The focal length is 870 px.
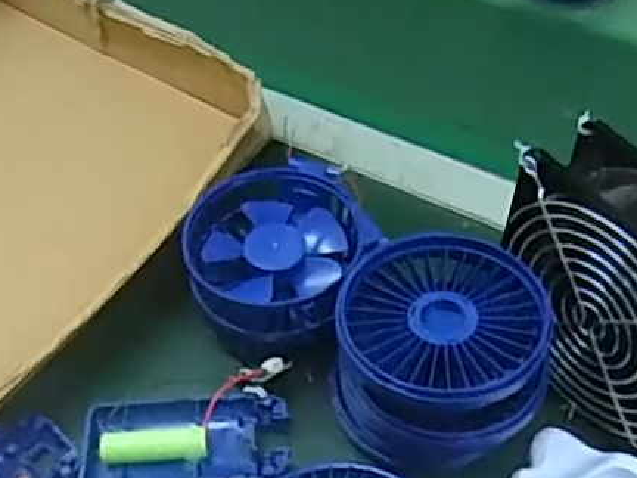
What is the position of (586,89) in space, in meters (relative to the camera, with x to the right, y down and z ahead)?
(0.197, -0.110, 0.636)

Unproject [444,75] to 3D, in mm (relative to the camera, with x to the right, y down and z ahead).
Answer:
(104, -134, 710)

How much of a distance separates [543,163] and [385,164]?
17.3 cm

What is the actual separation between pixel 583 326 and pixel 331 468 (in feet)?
0.422

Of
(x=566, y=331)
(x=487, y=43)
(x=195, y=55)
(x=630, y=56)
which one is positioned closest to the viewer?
(x=566, y=331)

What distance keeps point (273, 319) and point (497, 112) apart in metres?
0.341

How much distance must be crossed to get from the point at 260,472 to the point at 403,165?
225 millimetres

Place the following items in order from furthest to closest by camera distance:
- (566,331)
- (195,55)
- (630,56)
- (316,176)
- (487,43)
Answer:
1. (487,43)
2. (630,56)
3. (195,55)
4. (316,176)
5. (566,331)

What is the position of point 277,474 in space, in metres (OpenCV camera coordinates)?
(-0.018, 0.106, 0.390)

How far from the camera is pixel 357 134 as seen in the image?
0.557 meters

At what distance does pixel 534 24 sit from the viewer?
656 millimetres

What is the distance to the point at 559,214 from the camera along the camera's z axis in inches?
14.60

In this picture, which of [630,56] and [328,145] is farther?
[630,56]

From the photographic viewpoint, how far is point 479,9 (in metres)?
0.679

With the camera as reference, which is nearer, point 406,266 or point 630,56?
point 406,266

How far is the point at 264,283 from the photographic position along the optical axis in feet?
1.389

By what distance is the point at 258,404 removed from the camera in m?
0.413

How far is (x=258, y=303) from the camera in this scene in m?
0.411

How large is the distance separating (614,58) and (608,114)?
0.040 m

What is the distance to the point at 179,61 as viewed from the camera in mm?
541

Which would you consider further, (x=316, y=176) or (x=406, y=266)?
(x=316, y=176)

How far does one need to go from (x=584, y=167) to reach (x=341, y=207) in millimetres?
129

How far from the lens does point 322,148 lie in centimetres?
53.7
